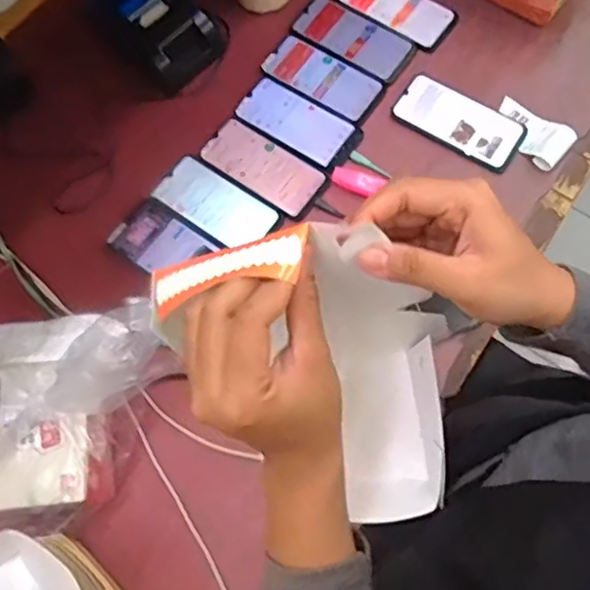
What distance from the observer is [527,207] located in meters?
0.73

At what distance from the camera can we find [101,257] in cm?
78.9

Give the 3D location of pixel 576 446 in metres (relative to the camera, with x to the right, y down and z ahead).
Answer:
(0.159, 0.085, 0.335)

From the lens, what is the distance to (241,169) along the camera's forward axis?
0.77 metres

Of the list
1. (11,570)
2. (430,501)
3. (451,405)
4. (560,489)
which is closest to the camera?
(560,489)

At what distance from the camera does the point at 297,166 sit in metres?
0.76

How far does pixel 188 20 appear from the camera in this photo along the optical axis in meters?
0.79

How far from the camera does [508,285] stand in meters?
0.32

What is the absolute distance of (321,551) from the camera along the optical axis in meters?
0.35

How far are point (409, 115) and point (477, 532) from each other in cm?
58.2

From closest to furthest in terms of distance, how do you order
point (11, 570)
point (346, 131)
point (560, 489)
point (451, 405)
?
point (560, 489)
point (11, 570)
point (451, 405)
point (346, 131)

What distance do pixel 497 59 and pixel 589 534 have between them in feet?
2.35

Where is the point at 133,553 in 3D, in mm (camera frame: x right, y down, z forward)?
(-163, 264, 669)

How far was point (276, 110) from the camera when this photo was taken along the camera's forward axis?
0.80 meters

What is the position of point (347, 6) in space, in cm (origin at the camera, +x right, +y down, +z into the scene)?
(7.4, -41.1, 83.3)

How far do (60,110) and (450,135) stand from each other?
1.653ft

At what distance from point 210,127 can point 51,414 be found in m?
0.40

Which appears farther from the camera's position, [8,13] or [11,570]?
[8,13]

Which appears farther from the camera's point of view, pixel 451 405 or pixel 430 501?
pixel 451 405

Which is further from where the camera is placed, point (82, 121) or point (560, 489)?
point (82, 121)

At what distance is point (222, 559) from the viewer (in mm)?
649

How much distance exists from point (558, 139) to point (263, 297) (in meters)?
0.58

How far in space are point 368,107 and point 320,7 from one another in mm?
179
